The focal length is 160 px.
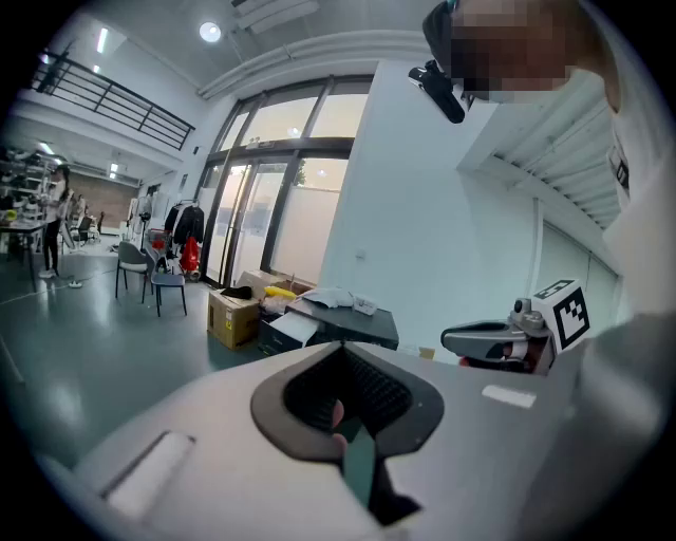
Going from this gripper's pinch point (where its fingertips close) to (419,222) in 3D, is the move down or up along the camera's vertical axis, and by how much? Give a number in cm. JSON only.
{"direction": "up", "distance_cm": 48.1}

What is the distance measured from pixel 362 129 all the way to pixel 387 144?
14.01 inches

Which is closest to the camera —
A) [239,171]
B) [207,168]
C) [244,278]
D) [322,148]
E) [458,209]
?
[458,209]

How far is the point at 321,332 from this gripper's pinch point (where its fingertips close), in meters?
0.678

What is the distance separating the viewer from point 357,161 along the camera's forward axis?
154.5 centimetres

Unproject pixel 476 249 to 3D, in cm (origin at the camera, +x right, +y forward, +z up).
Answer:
(134.4, 128.5, 16.6)

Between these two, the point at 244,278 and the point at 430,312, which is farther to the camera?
the point at 244,278

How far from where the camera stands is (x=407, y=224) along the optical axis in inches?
56.99

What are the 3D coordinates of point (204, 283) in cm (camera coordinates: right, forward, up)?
(-254.7, 247.0, -31.9)

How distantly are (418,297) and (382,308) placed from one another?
1.187ft

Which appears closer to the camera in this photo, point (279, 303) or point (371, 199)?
point (279, 303)

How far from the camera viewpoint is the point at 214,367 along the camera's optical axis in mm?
1015

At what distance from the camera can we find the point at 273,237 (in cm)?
211.4

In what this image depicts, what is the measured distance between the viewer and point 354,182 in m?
1.559

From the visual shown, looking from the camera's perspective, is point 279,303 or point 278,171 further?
point 278,171

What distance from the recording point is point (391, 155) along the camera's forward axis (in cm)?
146.4

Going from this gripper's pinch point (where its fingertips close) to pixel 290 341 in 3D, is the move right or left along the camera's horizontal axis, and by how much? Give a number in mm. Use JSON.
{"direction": "left", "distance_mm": 198}

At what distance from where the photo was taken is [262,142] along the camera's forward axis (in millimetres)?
2093

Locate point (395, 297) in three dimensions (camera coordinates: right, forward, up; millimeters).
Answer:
(536, 1482, -296)

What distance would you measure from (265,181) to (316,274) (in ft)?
5.502

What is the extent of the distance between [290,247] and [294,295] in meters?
0.884

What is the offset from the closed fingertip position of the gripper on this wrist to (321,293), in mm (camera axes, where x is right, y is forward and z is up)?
(-120, 850, -108)

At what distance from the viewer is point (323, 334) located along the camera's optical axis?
28.66 inches

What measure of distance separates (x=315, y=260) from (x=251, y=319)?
3.302 feet

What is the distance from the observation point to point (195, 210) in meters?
2.137

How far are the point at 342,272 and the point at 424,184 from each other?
1.219 metres

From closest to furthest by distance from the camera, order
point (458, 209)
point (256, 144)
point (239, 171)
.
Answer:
1. point (458, 209)
2. point (256, 144)
3. point (239, 171)
